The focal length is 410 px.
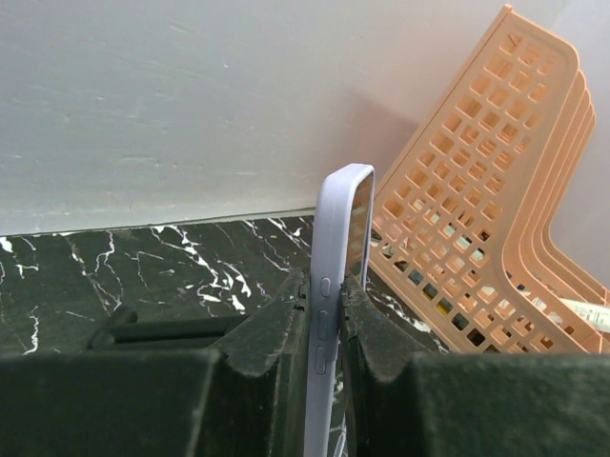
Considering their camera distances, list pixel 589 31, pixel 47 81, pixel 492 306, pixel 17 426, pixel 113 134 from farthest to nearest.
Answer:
1. pixel 589 31
2. pixel 492 306
3. pixel 113 134
4. pixel 47 81
5. pixel 17 426

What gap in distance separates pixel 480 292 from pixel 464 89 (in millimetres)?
194

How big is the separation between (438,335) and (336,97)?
0.261m

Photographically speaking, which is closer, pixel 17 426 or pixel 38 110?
pixel 17 426

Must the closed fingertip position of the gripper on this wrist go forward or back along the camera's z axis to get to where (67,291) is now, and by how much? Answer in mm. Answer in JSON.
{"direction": "forward", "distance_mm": 93}

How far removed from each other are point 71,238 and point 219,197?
136mm

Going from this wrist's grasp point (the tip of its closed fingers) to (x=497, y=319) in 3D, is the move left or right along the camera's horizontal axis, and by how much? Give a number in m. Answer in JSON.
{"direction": "right", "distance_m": 0.172}

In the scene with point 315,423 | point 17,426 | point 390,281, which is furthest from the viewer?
point 390,281

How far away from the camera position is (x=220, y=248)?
344mm

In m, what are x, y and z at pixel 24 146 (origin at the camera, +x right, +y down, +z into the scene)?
(-0.160, -0.047, 0.245)

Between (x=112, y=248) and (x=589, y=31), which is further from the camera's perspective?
(x=589, y=31)

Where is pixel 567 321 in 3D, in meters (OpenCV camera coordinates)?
(0.270, 0.095, 0.402)

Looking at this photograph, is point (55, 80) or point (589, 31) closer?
point (55, 80)

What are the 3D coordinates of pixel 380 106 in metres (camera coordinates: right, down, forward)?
(0.089, -0.141, 0.473)

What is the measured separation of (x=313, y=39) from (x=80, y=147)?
0.195m

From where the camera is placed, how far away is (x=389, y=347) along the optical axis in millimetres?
79

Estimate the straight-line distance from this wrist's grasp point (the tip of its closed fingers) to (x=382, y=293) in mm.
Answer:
285

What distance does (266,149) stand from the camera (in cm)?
39.2

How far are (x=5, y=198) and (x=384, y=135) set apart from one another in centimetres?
40.1

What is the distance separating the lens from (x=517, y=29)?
345 mm

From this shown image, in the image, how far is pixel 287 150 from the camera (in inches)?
16.34

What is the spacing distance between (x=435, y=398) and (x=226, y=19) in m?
0.296

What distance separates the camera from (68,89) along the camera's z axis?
0.242 metres

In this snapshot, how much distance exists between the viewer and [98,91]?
0.833ft

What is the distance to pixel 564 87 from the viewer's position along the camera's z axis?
0.325 m

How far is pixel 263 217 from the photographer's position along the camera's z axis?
430 millimetres

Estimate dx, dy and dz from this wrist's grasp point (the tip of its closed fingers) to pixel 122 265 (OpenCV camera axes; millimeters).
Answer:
(-127, 5, 129)
